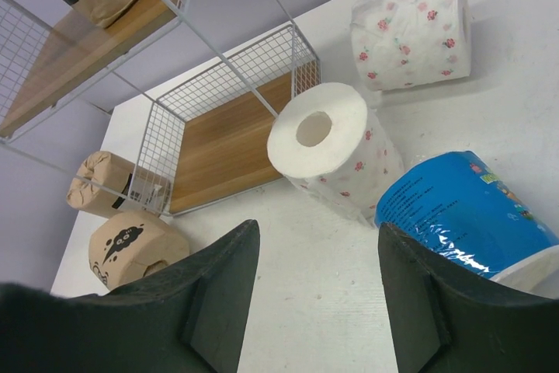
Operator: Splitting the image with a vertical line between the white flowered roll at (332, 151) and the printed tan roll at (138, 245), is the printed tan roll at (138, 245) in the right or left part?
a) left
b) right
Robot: a
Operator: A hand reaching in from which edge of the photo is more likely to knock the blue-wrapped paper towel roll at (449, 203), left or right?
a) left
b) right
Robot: b
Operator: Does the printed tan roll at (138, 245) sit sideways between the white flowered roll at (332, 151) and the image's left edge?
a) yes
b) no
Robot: a
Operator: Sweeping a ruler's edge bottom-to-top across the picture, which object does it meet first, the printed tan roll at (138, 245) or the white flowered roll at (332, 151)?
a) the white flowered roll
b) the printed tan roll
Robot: b
